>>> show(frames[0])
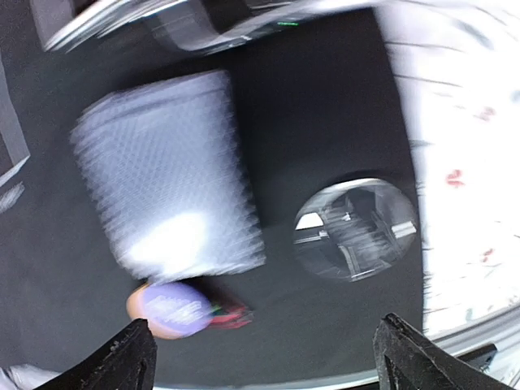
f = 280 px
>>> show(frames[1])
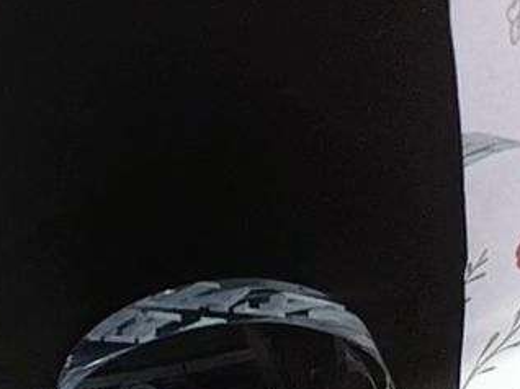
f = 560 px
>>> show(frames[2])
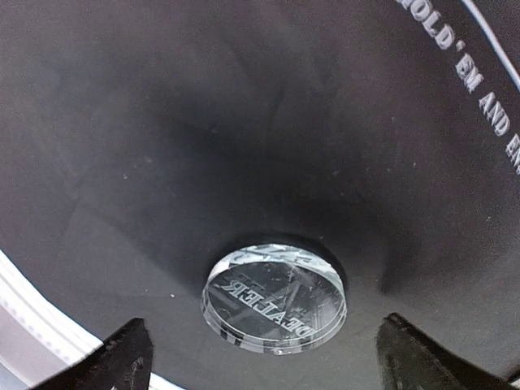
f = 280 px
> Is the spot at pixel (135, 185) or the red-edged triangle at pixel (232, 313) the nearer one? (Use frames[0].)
the spot at pixel (135, 185)
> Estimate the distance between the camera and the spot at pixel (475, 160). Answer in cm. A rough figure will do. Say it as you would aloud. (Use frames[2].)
eight centimetres
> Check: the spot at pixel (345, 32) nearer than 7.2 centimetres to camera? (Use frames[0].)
no
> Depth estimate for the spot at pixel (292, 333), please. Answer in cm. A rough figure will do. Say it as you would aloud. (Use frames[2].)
eleven centimetres
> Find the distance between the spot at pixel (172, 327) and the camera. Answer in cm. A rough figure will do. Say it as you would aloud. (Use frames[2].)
thirteen centimetres
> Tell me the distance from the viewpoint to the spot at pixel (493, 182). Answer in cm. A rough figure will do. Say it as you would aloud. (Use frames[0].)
thirteen centimetres
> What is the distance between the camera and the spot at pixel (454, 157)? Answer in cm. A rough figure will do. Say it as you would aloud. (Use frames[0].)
thirteen centimetres
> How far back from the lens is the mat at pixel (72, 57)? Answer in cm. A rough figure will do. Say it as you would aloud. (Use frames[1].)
six centimetres
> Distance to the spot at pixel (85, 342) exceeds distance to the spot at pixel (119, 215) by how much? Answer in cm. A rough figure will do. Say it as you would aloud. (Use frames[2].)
six centimetres
